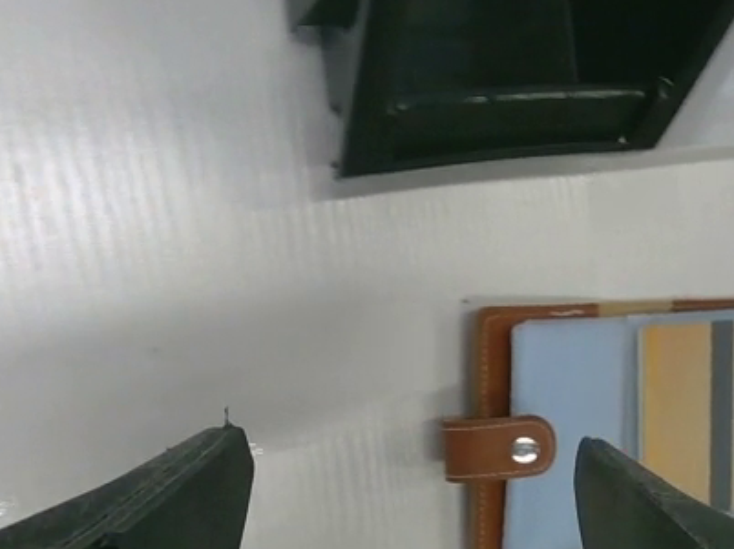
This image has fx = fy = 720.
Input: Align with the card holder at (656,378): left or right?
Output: right
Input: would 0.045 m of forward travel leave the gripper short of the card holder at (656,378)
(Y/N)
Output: Y
